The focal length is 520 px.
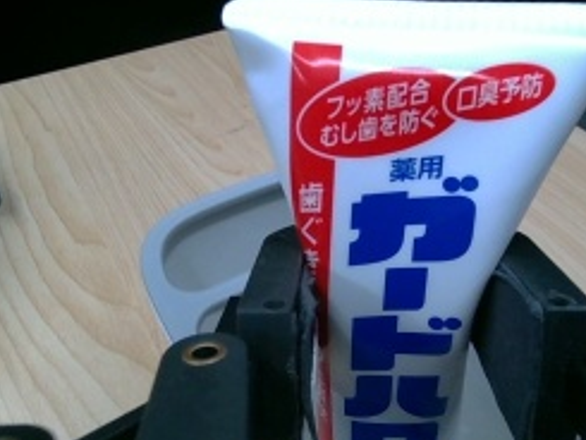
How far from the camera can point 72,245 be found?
0.315m

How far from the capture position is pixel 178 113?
414 mm

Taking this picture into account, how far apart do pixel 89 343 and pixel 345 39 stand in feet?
0.792

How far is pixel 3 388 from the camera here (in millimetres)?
251

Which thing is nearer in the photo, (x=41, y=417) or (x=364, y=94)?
(x=364, y=94)

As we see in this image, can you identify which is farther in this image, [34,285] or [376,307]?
[34,285]

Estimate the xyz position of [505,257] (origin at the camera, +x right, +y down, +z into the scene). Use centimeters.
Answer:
(3.5, 0.6, 8.3)

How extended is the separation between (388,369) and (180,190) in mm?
281

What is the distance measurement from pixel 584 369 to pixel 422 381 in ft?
0.087

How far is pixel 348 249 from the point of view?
0.078 meters

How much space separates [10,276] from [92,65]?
0.237 m

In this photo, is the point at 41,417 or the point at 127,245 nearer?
the point at 41,417

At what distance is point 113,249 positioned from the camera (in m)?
0.311

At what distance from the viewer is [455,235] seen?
7.5cm

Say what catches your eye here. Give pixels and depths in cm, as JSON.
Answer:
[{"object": "grey holder", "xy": [199, 233], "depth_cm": 16.3}, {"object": "white toothpaste tube", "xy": [414, 237], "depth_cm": 7.6}]

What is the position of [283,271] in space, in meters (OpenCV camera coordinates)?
(-0.001, 0.008, 0.082)

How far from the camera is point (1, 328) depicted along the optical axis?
0.902 ft

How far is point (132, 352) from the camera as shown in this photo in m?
0.261
